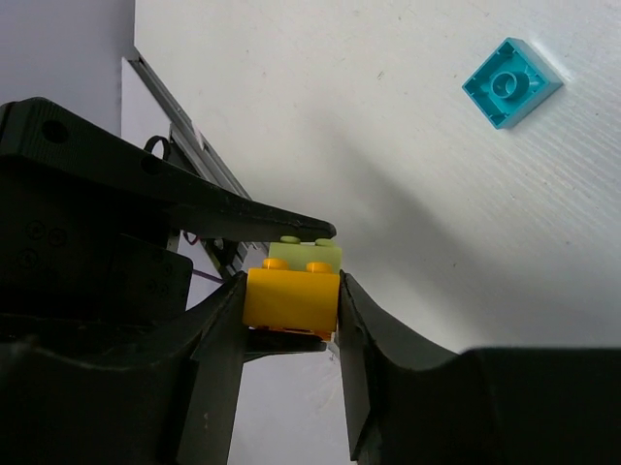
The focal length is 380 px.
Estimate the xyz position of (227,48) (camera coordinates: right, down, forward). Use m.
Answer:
(-0.090, -0.204, 0.407)

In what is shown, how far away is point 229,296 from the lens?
0.376 ft

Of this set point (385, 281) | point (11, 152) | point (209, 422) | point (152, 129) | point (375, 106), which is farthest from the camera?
point (152, 129)

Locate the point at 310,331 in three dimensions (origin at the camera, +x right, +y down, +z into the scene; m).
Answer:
(0.000, 0.034, 0.140)

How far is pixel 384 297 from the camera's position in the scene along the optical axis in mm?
323

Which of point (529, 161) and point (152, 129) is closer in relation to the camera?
point (529, 161)

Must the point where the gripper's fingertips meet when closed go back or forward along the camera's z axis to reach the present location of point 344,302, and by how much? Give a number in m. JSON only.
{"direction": "back", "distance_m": 0.034}

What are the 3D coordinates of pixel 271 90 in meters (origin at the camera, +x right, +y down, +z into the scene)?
(-0.039, -0.144, 0.369)

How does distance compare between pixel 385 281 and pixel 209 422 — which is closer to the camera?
pixel 209 422

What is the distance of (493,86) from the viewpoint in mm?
198

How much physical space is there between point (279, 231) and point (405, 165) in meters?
0.14

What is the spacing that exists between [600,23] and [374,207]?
0.17m

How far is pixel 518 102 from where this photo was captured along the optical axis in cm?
19.6

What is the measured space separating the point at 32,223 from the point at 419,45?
0.23 meters

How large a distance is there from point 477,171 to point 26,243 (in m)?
0.23

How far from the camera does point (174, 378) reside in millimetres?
63

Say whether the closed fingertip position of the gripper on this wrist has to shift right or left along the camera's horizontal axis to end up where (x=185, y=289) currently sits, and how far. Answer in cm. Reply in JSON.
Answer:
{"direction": "left", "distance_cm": 5.8}

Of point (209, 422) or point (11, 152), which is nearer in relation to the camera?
point (209, 422)

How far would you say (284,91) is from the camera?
0.35 metres

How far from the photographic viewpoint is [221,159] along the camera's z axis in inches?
18.79

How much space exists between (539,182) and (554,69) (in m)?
0.06

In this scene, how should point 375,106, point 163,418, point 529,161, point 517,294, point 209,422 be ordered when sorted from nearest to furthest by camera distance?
point 163,418, point 209,422, point 529,161, point 517,294, point 375,106

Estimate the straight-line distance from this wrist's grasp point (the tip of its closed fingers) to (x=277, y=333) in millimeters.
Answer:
22

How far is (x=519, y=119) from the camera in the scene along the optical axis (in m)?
0.21

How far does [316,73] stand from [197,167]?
26.9 centimetres

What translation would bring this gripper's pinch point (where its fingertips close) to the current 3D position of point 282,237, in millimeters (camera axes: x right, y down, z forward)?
(-6, -17, 21)

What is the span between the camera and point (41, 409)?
0.04 m
